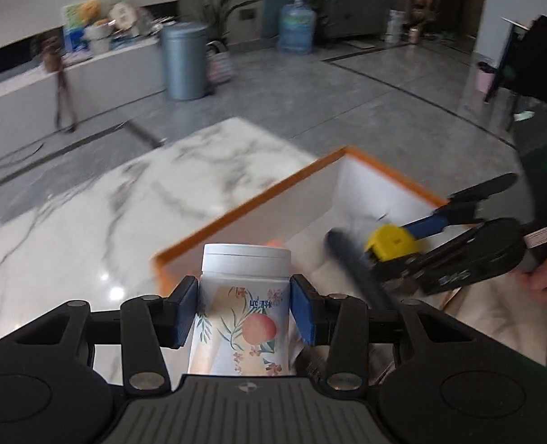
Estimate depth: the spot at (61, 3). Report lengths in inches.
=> 46.9 in
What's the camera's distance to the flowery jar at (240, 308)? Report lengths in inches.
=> 5.3 in
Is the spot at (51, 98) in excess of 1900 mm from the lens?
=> no
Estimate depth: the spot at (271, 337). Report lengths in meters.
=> 0.131 m
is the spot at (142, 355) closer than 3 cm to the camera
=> no
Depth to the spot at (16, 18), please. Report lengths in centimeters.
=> 105.3 cm
